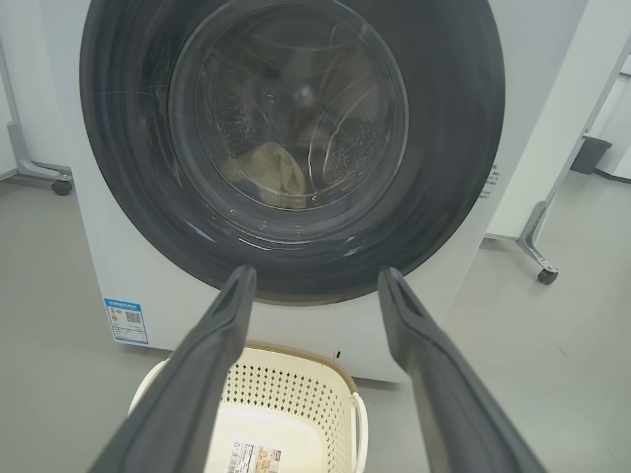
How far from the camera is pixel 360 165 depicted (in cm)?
43.7

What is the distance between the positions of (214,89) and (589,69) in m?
1.115

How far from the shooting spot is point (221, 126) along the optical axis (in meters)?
0.433

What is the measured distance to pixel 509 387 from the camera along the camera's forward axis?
694mm

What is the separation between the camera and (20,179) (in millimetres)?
1089

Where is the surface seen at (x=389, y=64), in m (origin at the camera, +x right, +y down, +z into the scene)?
(0.083, -0.192, 0.351)

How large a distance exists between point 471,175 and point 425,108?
95mm

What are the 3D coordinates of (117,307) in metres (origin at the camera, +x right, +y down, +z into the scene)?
(-0.352, 0.127, 0.565)

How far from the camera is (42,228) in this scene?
0.923 meters

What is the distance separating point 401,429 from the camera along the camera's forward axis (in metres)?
0.580

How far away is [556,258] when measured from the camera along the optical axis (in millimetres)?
1265

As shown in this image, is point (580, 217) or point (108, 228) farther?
point (580, 217)

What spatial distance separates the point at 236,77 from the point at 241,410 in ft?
1.743

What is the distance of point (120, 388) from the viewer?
1.857 ft

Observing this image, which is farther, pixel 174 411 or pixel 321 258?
pixel 321 258

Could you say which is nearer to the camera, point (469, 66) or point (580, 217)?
point (469, 66)

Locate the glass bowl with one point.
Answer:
(290, 112)

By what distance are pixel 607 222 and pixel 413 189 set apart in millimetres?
2035
